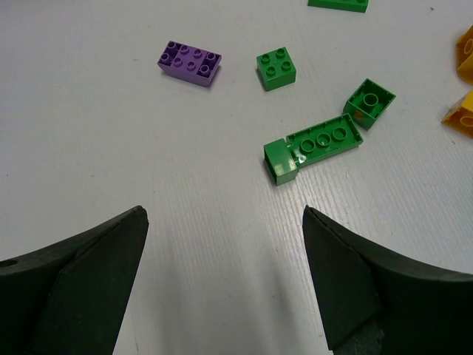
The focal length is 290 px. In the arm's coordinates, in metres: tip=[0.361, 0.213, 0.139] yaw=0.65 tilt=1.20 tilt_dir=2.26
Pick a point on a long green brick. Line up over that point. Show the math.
Long green brick: pixel (326, 140)
Going straight down, the gripper lands at: (242, 240)
Error right in the picture: about 0.081 m
Error up in the picture: about 0.093 m
Picture right, in the arm's axes = (cos(yaw), sin(yaw)) = (cos(0.65), sin(0.65)) = (0.796, 0.605)
Picture up, in the arm's axes = (-sin(yaw), cos(yaw)) = (-0.605, 0.796)
Move = error right * picture right + error up * picture up = 0.081 * (0.796, 0.605) + 0.093 * (-0.605, 0.796) = (0.008, 0.123) m
Target = tip + move = (0.361, 0.213) + (0.008, 0.123) = (0.369, 0.336) m
Distance to move = sqrt(0.008^2 + 0.123^2) = 0.123 m
Lined up already (within 0.02 m)? 0.123 >= 0.02, so no
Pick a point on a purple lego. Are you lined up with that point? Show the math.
Purple lego: pixel (188, 63)
Going straight down, the gripper lands at: (242, 240)
Error right in the picture: about -0.054 m
Error up in the picture: about 0.180 m
Picture right, in the arm's axes = (cos(yaw), sin(yaw)) = (cos(0.65), sin(0.65)) = (0.796, 0.605)
Picture up, in the arm's axes = (-sin(yaw), cos(yaw)) = (-0.605, 0.796)
Move = error right * picture right + error up * picture up = -0.054 * (0.796, 0.605) + 0.180 * (-0.605, 0.796) = (-0.152, 0.111) m
Target = tip + move = (0.361, 0.213) + (-0.152, 0.111) = (0.209, 0.324) m
Distance to move = sqrt((-0.152)^2 + 0.111^2) = 0.188 m
Lined up (within 0.02 m)? 0.188 >= 0.02, so no
